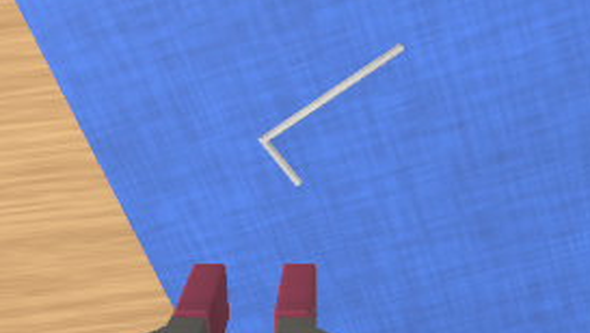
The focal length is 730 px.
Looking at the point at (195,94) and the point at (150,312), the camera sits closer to the point at (195,94).
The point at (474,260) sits 29.9 centimeters from the camera.
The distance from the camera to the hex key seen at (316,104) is 27.5 centimeters.
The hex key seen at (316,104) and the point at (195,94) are 4.7 centimeters apart.
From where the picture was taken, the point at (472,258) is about 29.9 centimeters away.
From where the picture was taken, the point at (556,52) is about 25.9 centimeters away.
